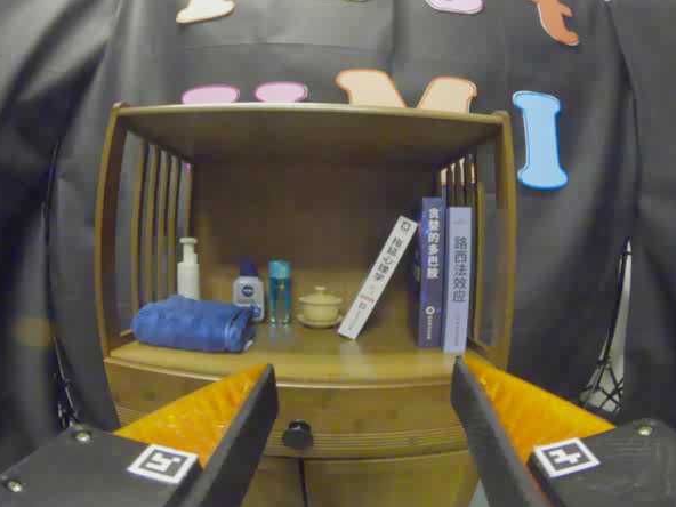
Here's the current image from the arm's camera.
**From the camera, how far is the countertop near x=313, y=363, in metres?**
approximately 0.50 m

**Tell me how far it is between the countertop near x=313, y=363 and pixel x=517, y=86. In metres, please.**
approximately 0.97 m

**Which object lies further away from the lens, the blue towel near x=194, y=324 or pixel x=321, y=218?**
pixel x=321, y=218

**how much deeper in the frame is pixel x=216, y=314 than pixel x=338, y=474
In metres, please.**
approximately 0.12 m

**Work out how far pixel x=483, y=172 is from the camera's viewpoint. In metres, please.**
approximately 0.57 m

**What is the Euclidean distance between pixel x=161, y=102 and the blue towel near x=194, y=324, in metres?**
approximately 0.68 m

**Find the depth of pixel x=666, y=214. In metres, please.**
approximately 0.77 m

